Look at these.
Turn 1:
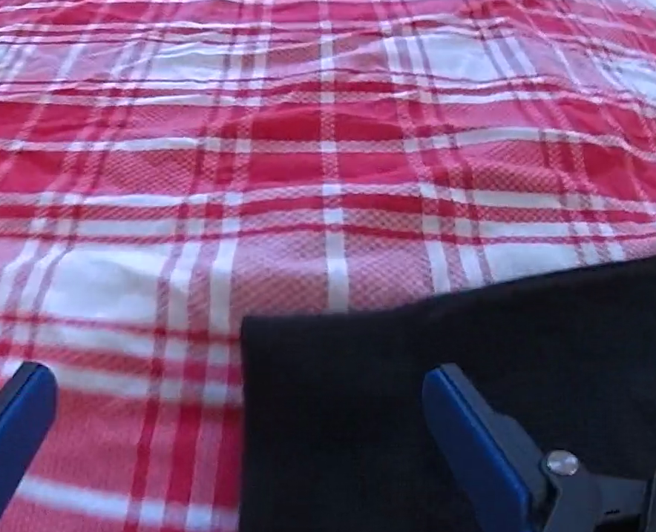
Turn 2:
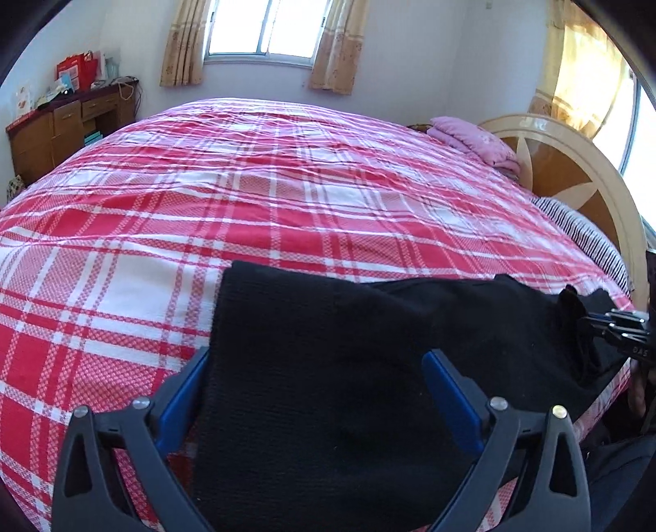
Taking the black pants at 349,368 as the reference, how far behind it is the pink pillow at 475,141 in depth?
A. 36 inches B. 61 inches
A. 36 inches
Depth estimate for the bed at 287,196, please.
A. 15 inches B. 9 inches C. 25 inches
B. 9 inches
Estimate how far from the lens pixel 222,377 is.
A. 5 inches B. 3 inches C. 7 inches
B. 3 inches
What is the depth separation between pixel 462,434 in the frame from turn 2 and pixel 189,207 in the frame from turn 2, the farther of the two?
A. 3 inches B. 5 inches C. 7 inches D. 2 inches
B. 5 inches
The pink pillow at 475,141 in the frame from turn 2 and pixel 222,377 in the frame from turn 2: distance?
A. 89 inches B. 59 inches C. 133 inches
B. 59 inches
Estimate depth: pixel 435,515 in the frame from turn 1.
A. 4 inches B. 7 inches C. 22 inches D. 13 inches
A. 4 inches
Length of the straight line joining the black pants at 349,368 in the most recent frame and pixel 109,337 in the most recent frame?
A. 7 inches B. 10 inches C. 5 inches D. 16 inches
C. 5 inches
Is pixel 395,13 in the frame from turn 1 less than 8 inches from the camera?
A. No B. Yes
A. No
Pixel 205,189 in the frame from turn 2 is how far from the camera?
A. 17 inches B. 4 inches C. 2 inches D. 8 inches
D. 8 inches
